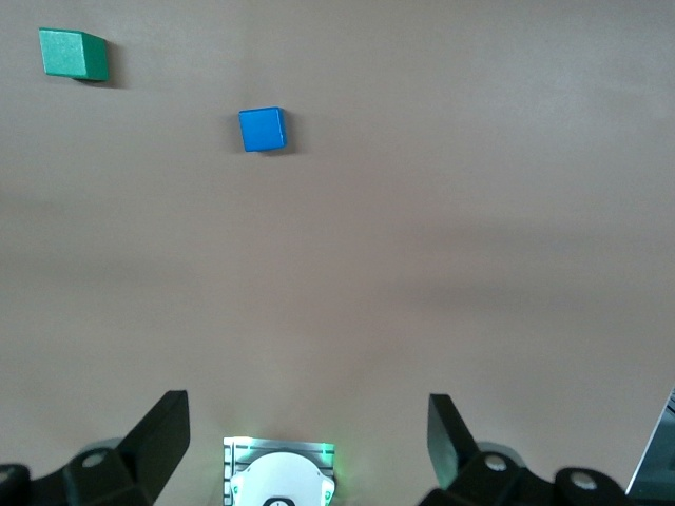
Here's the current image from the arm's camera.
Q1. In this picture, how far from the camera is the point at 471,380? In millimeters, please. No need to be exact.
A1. 688 mm

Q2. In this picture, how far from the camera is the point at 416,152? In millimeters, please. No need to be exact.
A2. 567 mm

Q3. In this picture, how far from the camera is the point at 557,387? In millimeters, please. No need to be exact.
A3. 698 mm

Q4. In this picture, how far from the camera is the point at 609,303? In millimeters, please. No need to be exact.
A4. 649 mm

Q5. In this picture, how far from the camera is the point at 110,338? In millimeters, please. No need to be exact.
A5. 644 mm

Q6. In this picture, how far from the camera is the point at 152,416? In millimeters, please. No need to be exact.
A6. 128 mm

